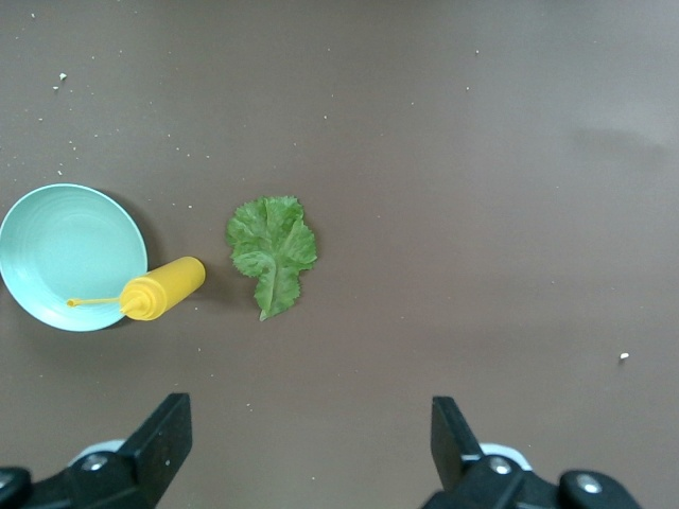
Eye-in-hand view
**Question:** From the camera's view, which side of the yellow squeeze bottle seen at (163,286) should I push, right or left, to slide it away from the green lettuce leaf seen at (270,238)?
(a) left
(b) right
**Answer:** b

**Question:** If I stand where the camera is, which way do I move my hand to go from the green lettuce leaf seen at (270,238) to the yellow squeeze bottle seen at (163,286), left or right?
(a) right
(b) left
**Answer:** b

